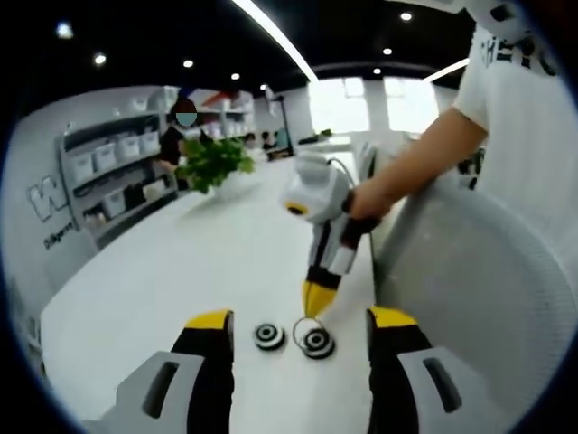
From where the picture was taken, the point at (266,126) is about 474 cm away.
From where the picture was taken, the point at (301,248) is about 43 cm away.
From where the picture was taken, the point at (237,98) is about 359 cm away.
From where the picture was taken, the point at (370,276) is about 31 cm away.
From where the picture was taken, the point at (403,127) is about 407 cm away.
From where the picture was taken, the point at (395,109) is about 395 cm away.
